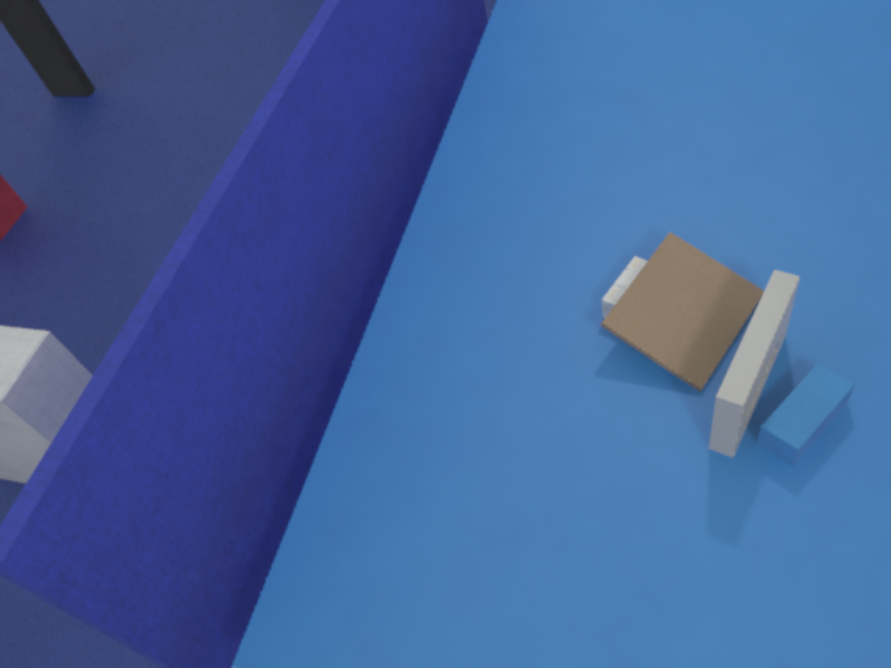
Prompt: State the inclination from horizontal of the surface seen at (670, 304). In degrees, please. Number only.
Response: 20

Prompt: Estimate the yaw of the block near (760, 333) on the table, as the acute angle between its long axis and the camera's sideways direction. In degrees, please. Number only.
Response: 59

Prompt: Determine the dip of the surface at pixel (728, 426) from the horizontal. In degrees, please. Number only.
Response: 90

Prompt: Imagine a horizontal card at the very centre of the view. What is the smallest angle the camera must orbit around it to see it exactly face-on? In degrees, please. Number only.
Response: 39

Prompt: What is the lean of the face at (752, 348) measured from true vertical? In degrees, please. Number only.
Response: 90

